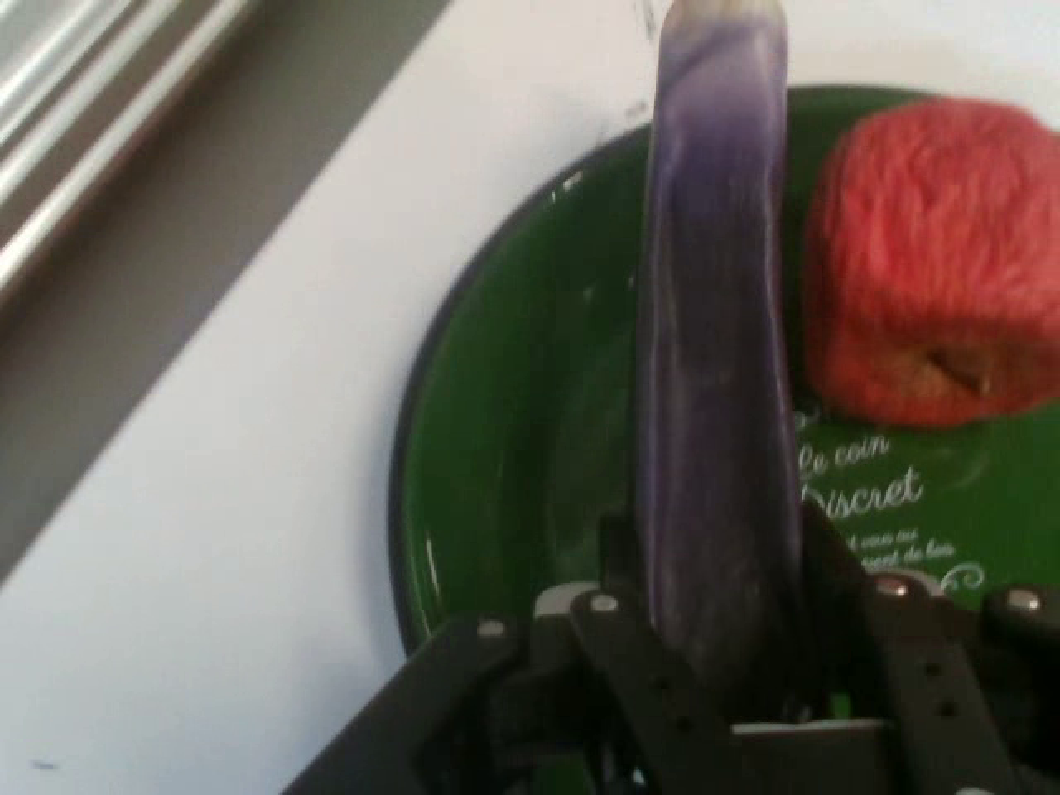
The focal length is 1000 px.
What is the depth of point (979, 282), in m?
0.220
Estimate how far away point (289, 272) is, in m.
0.306
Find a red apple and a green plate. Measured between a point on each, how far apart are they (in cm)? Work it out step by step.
Red apple: pixel (933, 274), depth ≈ 22.2 cm
Green plate: pixel (514, 434), depth ≈ 26.8 cm
Gap in the image plane ≈ 10.0 cm
Depth gap = 26.8 - 22.2 = 4.6 cm
Distance = √(gap in the image plane² + depth gap²) = √(10.0² + 4.6²) = 11.0 cm
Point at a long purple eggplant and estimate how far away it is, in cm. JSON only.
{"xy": [716, 497], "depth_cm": 17.1}
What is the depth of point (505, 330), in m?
0.269
